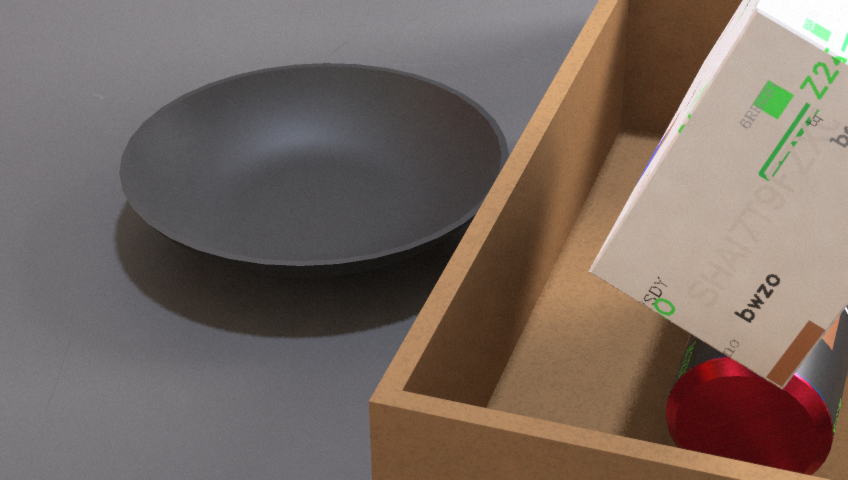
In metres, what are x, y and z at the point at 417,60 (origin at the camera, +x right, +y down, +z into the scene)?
(-0.003, -0.086, 0.805)

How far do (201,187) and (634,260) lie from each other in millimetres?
264

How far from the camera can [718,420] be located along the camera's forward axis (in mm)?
533

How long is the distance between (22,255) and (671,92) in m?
0.281

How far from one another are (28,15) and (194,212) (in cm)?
22.2

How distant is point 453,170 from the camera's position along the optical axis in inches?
27.54

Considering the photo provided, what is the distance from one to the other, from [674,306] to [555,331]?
0.136 meters

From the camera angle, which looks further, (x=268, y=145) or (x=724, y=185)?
(x=268, y=145)

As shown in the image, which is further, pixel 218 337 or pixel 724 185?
pixel 218 337

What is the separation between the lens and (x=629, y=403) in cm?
58.7

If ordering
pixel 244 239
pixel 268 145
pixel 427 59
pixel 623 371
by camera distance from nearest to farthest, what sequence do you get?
pixel 623 371 < pixel 244 239 < pixel 268 145 < pixel 427 59

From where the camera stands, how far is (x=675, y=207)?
474 millimetres

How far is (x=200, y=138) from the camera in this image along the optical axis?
716 millimetres

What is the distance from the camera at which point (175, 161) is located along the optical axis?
2.300 feet

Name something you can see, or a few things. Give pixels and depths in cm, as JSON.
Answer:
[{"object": "bowl", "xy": [313, 168], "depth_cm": 71.7}]

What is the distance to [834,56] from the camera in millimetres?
439

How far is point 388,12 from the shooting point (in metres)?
0.848

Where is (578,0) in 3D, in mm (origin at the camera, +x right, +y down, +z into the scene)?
(79, -122, 856)
